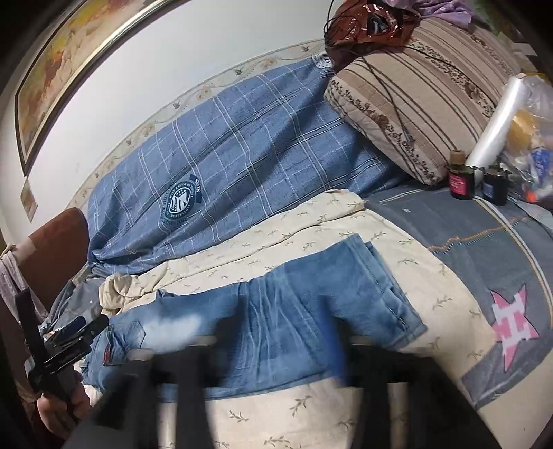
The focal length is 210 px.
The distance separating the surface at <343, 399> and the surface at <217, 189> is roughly 21 inches.
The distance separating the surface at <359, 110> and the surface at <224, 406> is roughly 20 inches.
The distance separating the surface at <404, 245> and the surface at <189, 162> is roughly 23 inches.
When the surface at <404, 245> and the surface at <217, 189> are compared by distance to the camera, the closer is the surface at <404, 245>.
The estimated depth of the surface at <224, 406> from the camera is 7 inches.
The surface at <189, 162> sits 22 inches from the camera.
